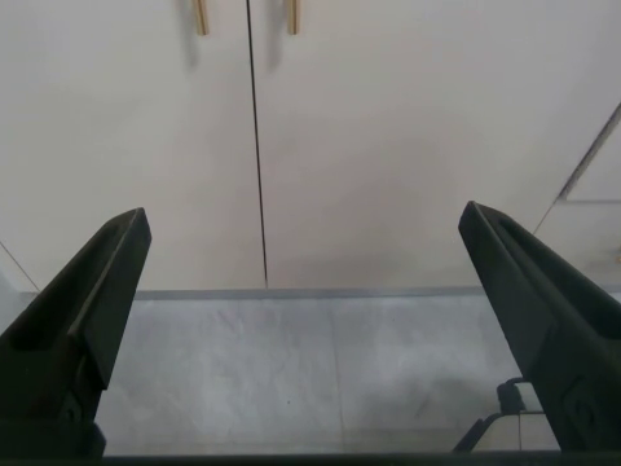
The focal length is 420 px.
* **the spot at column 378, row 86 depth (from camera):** 43 centimeters
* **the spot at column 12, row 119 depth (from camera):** 42 centimeters
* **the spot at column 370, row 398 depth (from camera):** 70 centimeters
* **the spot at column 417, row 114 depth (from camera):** 46 centimeters
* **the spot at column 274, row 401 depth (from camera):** 68 centimeters
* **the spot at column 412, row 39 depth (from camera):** 40 centimeters
